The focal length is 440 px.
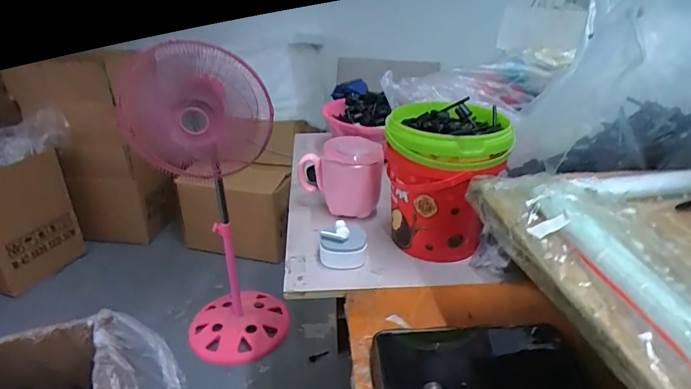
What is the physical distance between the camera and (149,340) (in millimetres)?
830

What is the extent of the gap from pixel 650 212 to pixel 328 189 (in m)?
0.39

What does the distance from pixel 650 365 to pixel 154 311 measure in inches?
59.13

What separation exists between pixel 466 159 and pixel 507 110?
174mm

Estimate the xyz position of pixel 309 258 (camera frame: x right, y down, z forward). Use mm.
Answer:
(-41, 74, 501)

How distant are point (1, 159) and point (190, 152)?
1.02 m

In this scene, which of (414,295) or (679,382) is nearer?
(679,382)

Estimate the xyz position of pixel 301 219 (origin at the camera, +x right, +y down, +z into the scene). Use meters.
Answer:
(-0.059, 0.034, 0.592)

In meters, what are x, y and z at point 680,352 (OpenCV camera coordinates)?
(0.147, 0.069, 0.191)

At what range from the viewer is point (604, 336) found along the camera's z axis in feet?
0.71

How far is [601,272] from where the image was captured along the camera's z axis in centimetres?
24.4

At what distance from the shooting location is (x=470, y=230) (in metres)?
0.47

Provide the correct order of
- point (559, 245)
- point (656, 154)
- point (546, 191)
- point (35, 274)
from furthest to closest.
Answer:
point (35, 274)
point (656, 154)
point (546, 191)
point (559, 245)

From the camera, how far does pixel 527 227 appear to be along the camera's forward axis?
298 mm

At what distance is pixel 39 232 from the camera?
161.5cm

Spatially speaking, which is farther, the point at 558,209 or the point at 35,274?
the point at 35,274

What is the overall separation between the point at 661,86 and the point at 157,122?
967 mm

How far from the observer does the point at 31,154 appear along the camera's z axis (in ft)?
5.18

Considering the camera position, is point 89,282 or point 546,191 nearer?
point 546,191

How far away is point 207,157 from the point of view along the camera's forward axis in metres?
1.03

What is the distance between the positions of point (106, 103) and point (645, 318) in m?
1.73

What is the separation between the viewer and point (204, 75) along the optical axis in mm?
1002

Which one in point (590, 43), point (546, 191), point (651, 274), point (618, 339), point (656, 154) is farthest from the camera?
point (590, 43)
